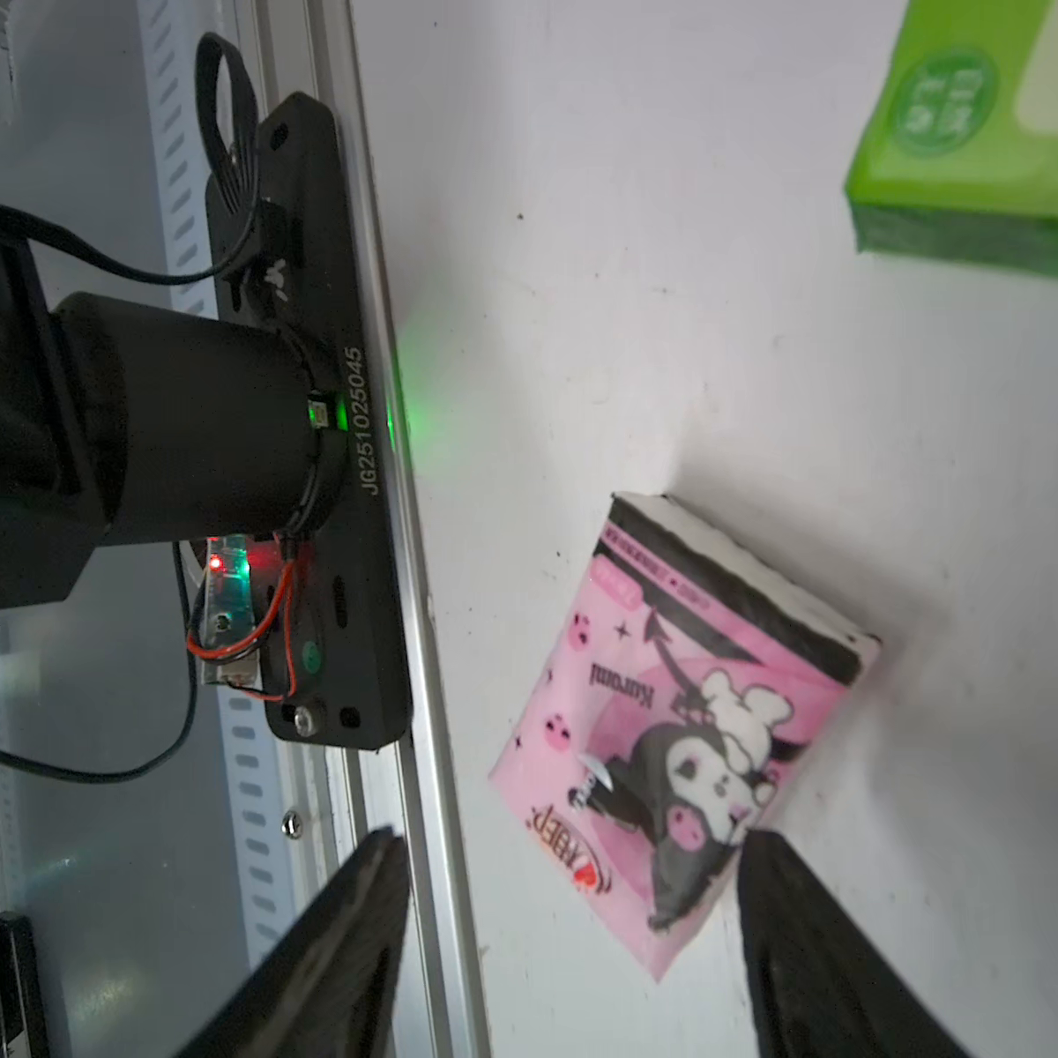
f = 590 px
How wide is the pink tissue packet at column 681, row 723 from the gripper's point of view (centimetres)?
5 cm
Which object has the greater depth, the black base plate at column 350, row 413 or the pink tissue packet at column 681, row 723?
The black base plate
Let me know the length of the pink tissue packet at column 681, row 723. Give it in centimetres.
7 cm
